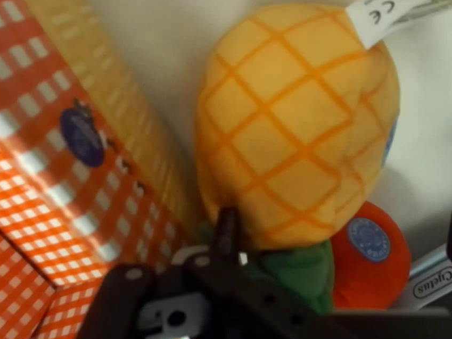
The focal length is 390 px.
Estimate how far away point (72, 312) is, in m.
0.240
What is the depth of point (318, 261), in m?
0.151
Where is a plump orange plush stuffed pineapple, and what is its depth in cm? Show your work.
Position in the image: (298, 98)
Endpoints: (286, 248), (306, 4)
Apparent size = √((306 − 286)² + (248 − 4)²) = 245 px
Real size ≈ 9.2 cm
Depth = focal length × real size / apparent size = 390 × 9.2 / 245 = 14.6 cm
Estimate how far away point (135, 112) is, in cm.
17.5
